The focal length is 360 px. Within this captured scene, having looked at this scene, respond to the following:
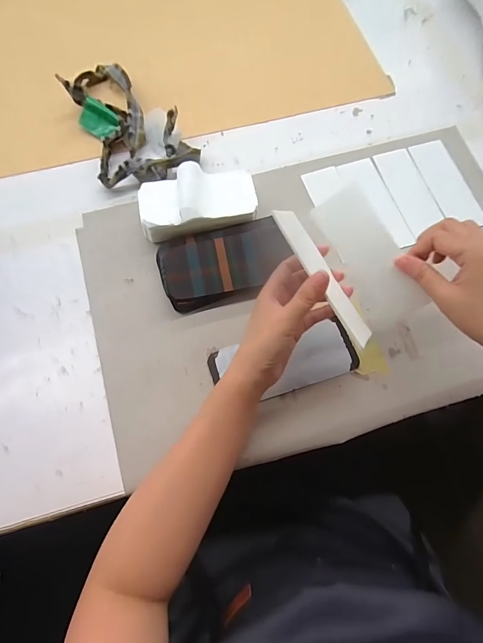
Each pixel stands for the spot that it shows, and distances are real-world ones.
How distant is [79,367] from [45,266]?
15.0 cm

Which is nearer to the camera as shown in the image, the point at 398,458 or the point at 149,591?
the point at 149,591

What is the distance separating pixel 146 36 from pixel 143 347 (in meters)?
0.607

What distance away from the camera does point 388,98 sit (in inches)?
22.09

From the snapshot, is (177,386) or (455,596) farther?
(455,596)

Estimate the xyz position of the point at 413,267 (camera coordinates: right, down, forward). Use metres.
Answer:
(0.165, -0.052, 0.348)

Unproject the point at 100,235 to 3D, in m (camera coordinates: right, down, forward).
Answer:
(-0.187, -0.114, 0.482)

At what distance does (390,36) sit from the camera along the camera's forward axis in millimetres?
611

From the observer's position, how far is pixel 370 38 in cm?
61.5

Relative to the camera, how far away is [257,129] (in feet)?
1.807

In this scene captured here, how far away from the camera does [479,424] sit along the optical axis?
0.673 m

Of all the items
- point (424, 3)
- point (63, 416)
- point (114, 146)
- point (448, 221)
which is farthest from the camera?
point (424, 3)

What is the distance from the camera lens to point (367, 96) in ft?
1.856

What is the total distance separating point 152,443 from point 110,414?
0.058 m

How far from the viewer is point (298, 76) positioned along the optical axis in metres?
0.588

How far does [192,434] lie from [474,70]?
68.8cm

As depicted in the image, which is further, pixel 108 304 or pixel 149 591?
pixel 108 304

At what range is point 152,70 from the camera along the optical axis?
0.610 metres

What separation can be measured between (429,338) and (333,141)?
1.031 feet

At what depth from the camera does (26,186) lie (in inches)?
20.21

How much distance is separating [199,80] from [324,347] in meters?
0.484

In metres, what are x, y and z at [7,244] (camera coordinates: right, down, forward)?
(-0.312, -0.103, 0.484)

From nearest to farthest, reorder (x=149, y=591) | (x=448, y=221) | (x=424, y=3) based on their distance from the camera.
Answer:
(x=149, y=591), (x=448, y=221), (x=424, y=3)
